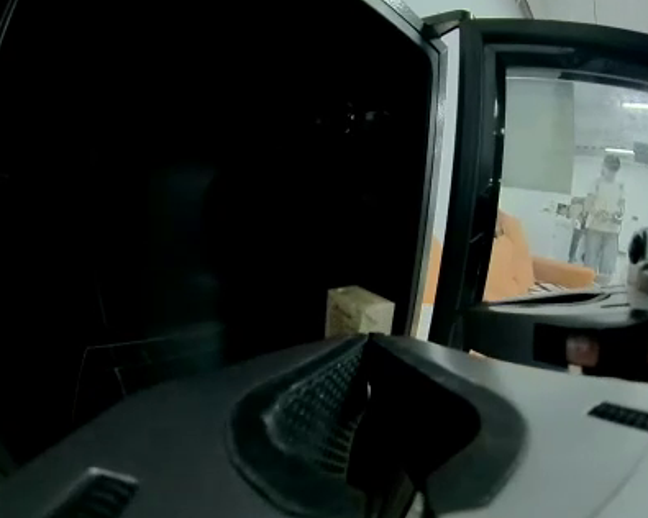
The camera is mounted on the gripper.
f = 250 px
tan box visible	yes
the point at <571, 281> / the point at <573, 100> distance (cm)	178.3
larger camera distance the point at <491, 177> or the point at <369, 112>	point at <369, 112>
